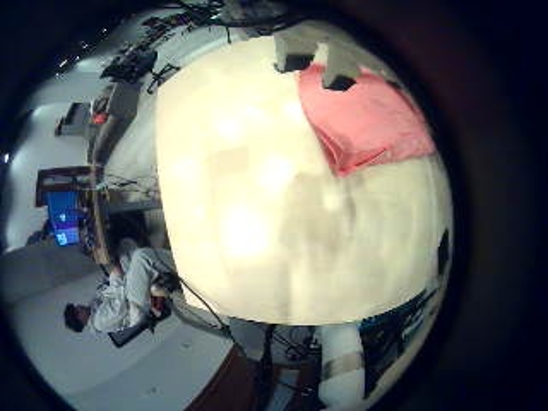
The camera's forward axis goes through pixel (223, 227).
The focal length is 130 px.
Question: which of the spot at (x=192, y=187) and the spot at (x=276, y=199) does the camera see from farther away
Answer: I'd go with the spot at (x=192, y=187).

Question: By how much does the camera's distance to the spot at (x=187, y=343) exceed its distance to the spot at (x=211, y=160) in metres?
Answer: Approximately 0.98 metres.

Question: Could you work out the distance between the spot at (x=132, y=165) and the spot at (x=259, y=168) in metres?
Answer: My estimate is 2.42 metres.

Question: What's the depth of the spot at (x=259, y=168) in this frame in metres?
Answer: Estimated at 0.20 metres.

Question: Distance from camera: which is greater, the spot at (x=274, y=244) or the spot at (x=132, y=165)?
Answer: I think the spot at (x=132, y=165).

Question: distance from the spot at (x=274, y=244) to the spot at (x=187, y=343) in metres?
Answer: About 1.83 metres, straight-line.

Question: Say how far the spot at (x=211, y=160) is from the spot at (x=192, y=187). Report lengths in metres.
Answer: Straight line: 0.07 metres.

